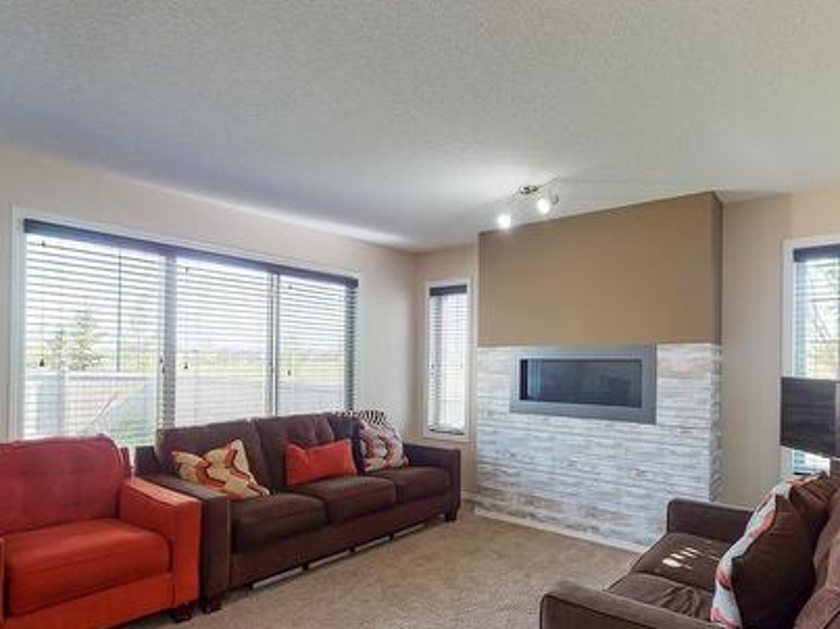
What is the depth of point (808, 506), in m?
2.109
